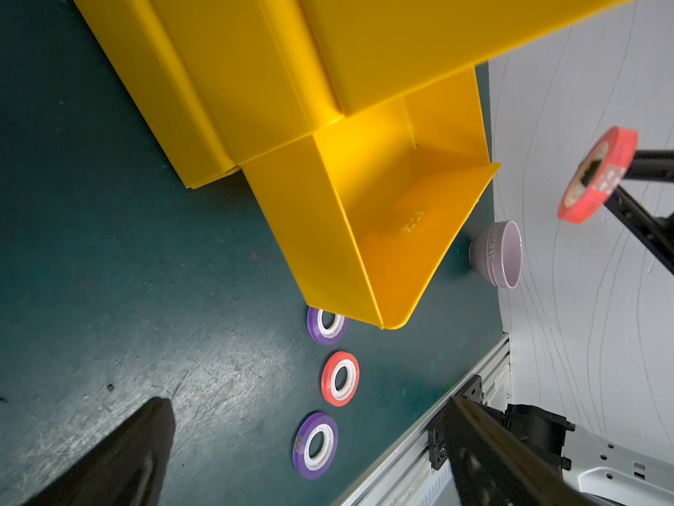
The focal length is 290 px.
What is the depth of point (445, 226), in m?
0.206
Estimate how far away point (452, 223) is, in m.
0.204
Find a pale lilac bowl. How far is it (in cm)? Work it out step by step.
Location: (500, 254)
Endpoints: (495, 222), (495, 285)
Size in pixels = 285 − 222 = 63 px
Actual size ≈ 10.4 cm
Depth = focal length × actual size ÷ size in pixels = 290 × 10.4 ÷ 63 = 47.9 cm
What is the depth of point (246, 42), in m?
0.101
